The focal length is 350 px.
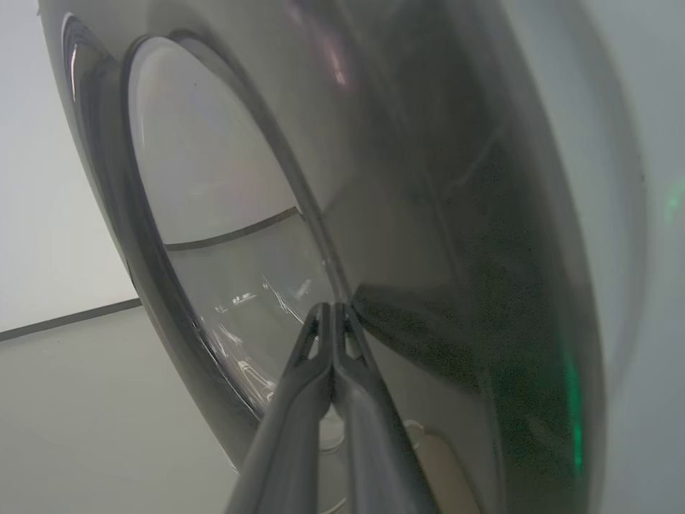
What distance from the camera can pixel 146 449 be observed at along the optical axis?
72.7 cm

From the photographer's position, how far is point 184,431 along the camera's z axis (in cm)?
76.5

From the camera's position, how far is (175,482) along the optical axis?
642mm

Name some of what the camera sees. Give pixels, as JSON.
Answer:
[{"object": "door", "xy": [436, 285]}]

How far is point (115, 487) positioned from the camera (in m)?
0.655

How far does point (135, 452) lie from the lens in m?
0.724

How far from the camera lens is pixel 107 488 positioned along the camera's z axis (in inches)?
26.00
